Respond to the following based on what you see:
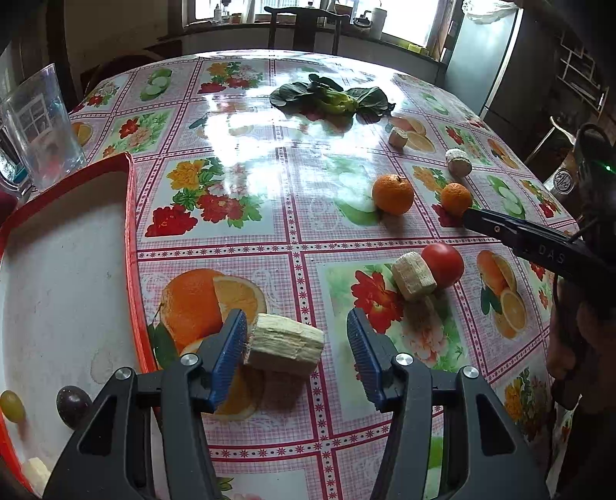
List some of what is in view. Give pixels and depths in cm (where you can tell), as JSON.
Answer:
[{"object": "green grape", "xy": [12, 406]}, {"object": "dark grape", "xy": [73, 406]}, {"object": "clear plastic jug", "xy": [39, 127]}, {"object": "tomato", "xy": [443, 264], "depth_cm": 13.7}, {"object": "red-rimmed white tray", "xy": [129, 231], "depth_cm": 11.9}]

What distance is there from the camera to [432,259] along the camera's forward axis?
0.141 metres

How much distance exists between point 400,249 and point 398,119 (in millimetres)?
242

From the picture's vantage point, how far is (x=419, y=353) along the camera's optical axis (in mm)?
125

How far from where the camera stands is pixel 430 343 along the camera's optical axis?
0.129 m

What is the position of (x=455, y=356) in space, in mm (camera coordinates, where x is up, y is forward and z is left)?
(-71, 124, -109)

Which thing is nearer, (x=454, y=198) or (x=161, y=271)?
(x=161, y=271)

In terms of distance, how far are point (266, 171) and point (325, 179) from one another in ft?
0.170

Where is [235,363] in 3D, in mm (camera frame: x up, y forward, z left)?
(-47, 90, 26)

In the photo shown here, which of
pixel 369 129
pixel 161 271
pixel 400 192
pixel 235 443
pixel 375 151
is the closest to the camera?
pixel 235 443

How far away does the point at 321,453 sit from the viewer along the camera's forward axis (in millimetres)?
90

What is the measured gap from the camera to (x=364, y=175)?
0.211 m

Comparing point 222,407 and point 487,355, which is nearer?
point 222,407

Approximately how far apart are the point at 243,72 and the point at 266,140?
0.612ft

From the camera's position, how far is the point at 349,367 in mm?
118

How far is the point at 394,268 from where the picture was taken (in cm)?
14.4

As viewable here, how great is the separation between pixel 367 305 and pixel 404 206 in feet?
0.286

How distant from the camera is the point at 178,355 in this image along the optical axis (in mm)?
111
